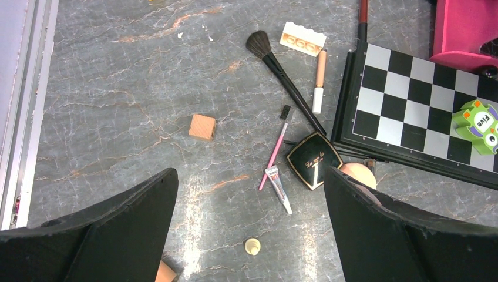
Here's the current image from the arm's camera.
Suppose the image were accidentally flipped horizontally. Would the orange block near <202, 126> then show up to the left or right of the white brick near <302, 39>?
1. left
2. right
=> 2.
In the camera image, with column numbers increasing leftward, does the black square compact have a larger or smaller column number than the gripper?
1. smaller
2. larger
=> 1.
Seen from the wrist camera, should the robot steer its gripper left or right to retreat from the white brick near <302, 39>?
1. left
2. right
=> 1.
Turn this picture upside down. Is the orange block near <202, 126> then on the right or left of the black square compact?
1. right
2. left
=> 1.
